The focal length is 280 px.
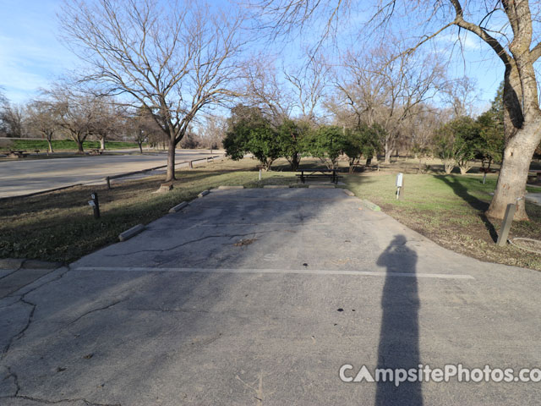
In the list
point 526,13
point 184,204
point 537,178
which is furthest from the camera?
point 537,178

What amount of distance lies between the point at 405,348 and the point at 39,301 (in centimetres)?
412

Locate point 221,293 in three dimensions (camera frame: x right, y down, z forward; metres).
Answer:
(-0.63, 1.15, 3.57)

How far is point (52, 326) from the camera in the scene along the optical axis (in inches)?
115

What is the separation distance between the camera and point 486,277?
392 cm

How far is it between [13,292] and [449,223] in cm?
818

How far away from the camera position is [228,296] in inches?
137

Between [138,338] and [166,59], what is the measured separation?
14099 millimetres

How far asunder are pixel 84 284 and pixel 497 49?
9457 millimetres

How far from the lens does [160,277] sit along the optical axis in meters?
4.04

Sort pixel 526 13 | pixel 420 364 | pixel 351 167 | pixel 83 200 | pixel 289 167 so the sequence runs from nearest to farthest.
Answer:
1. pixel 420 364
2. pixel 526 13
3. pixel 83 200
4. pixel 351 167
5. pixel 289 167

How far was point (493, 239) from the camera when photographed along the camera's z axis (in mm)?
5479

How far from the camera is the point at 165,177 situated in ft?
58.8

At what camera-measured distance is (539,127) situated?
600 centimetres

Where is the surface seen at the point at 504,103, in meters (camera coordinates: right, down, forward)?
(5.72, -2.43, 6.66)

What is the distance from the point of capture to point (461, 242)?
537 cm

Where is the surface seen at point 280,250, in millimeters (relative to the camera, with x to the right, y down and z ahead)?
(180, 860, 5021)

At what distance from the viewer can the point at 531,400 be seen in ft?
6.55

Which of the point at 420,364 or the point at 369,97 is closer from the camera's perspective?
the point at 420,364

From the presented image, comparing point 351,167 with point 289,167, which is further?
point 289,167

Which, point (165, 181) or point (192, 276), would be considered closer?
point (192, 276)

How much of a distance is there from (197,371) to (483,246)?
17.8 feet

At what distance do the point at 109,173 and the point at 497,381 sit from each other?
22.5 meters
